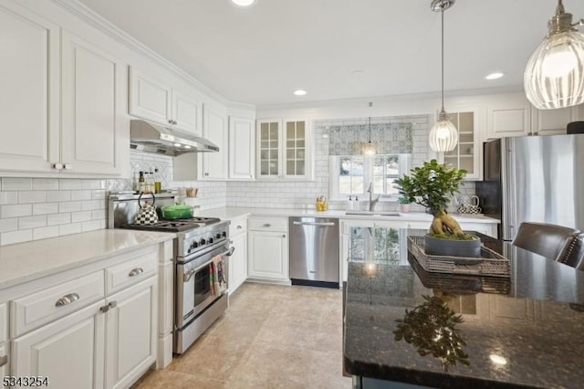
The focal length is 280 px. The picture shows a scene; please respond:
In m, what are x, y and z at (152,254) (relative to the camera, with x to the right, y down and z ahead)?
(-0.94, 0.40, 1.86)

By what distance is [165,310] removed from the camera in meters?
1.96

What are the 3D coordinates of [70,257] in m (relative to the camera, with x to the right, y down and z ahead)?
(-1.09, 0.31, 1.36)

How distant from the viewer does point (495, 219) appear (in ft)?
9.78

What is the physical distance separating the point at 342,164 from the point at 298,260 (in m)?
1.55

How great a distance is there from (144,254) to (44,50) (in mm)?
1268

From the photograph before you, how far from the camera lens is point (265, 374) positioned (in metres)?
1.90

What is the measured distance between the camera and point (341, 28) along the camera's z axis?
1.98m

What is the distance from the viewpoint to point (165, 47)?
223 centimetres

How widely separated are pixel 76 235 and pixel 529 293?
2.55 m

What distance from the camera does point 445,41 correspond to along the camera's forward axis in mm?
2170

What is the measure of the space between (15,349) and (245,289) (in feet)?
8.13

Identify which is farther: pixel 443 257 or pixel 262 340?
pixel 262 340

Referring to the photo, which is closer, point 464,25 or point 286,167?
point 464,25

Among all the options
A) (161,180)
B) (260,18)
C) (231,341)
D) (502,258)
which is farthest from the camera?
(161,180)

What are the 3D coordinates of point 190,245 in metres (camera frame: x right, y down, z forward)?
(-0.79, 0.39, 2.14)

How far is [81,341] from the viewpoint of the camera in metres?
1.37

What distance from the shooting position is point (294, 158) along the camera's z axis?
3895 millimetres

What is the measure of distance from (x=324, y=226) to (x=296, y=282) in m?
0.85

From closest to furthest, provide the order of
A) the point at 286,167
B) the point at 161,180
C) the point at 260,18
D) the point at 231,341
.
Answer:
the point at 260,18, the point at 231,341, the point at 161,180, the point at 286,167

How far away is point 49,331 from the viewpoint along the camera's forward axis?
48.2 inches

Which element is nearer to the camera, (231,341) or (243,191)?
(231,341)

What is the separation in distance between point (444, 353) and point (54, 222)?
232 centimetres
